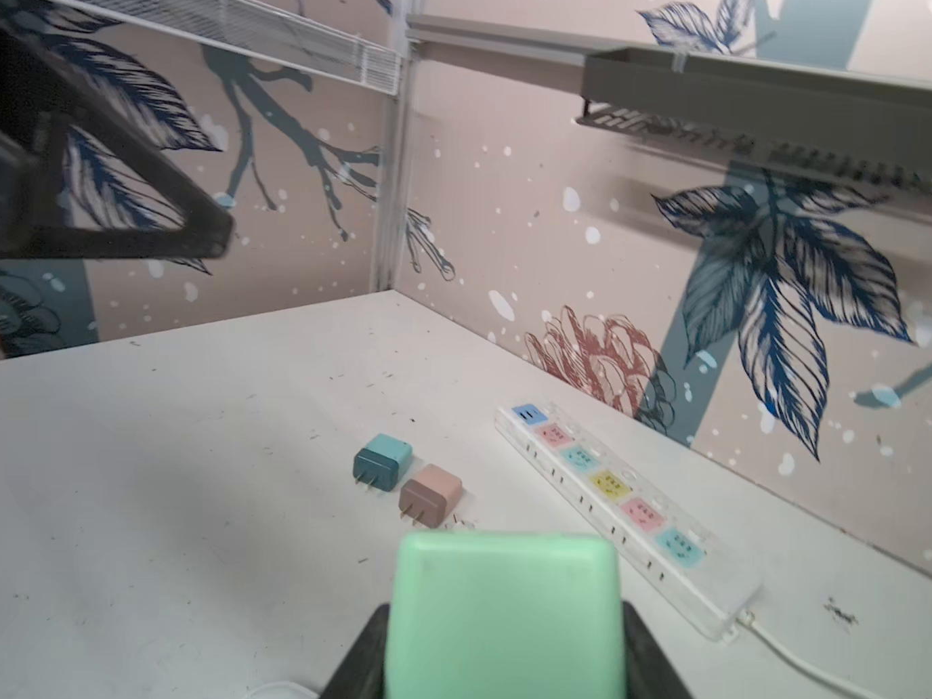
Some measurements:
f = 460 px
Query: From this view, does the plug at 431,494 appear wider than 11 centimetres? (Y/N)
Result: N.
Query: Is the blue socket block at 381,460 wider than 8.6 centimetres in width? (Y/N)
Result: N.
